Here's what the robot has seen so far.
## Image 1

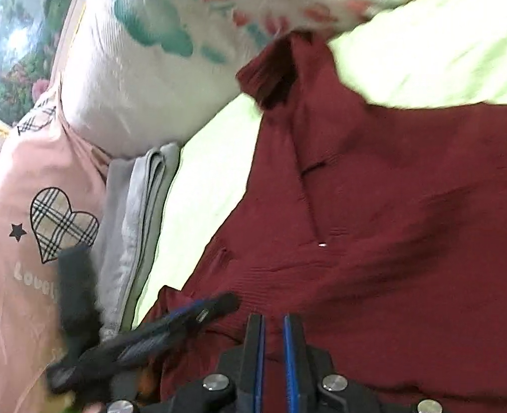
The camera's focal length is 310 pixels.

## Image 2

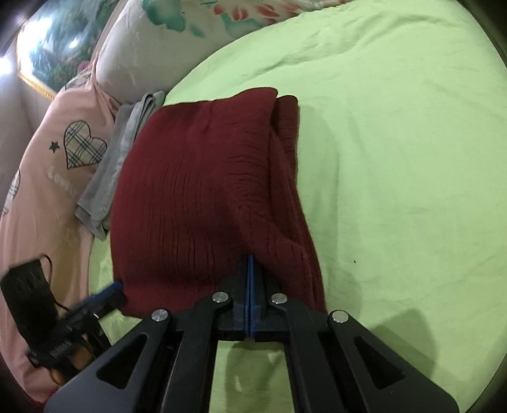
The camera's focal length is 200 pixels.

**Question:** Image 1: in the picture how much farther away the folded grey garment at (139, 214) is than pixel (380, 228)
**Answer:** approx. 37.8cm

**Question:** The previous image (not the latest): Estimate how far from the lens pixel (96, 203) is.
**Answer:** approx. 70.6cm

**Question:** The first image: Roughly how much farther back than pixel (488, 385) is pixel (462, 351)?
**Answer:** approx. 2.6cm

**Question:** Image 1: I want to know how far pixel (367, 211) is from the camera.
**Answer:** approx. 25.9cm

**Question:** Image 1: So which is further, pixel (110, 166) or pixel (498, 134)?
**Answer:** pixel (110, 166)

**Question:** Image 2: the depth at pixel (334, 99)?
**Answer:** approx. 15.6cm

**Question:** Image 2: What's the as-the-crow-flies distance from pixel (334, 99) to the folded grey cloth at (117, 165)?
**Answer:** approx. 53.9cm

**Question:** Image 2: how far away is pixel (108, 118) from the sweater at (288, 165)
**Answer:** approx. 75.9cm

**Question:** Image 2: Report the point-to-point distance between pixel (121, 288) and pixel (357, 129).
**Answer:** approx. 24.3cm

